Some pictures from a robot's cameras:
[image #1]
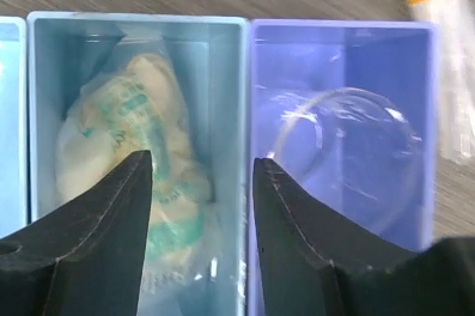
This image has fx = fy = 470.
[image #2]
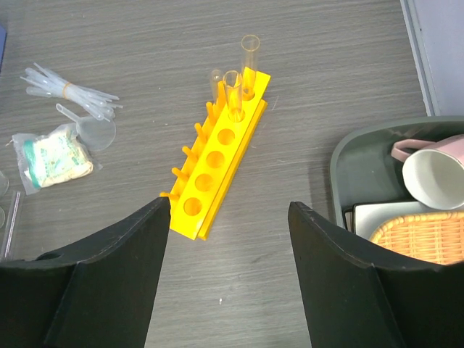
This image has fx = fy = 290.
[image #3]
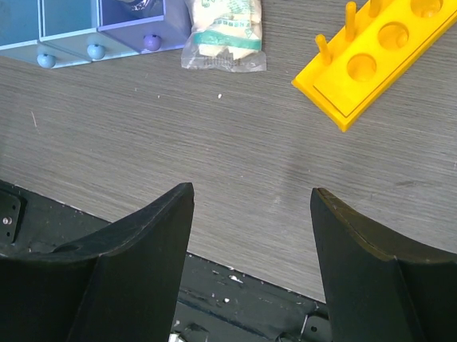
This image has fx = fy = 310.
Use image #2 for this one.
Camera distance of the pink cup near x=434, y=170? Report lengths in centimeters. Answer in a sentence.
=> The camera is 37.7cm from the pink cup near x=434, y=170.
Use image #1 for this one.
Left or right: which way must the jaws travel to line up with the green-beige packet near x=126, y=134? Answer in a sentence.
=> Pretty sure it's left.
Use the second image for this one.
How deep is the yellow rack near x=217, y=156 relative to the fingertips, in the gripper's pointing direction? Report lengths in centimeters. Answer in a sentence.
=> The yellow rack near x=217, y=156 is 16.1cm ahead.
